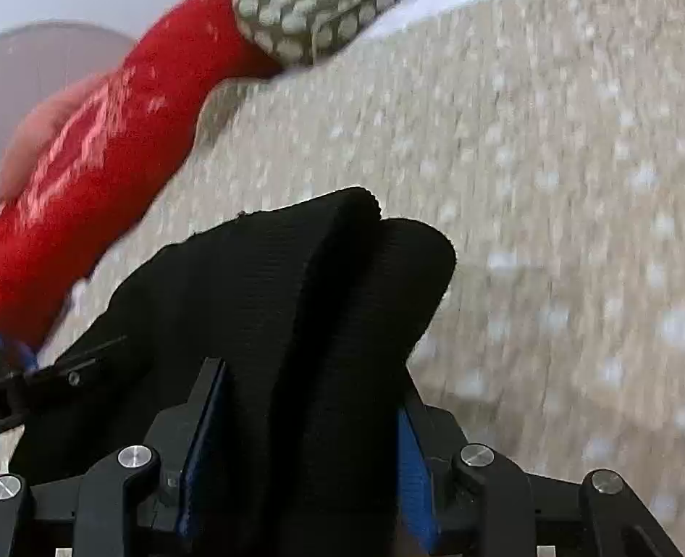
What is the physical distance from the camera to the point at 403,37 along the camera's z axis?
0.518 metres

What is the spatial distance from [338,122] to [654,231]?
0.335 m

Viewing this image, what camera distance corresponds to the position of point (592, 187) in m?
0.211

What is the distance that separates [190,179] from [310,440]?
0.550m

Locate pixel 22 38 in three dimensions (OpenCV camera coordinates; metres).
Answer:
(-1.140, -0.867, 1.134)

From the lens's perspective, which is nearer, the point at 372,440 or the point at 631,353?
the point at 372,440

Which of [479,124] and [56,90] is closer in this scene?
[479,124]

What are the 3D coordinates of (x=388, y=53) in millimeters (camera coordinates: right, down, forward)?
(62, -276, 501)

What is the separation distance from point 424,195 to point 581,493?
240mm

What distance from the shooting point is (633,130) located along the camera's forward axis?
21.6 centimetres

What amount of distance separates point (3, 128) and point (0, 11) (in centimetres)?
52.1

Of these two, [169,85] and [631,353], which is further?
[169,85]

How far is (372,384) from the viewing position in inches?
4.16

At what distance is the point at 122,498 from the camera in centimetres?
6.1

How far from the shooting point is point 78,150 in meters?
0.640

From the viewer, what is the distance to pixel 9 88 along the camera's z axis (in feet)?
3.688

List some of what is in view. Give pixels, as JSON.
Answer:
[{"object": "pants", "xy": [292, 264]}]

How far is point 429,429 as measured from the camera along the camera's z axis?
0.089m
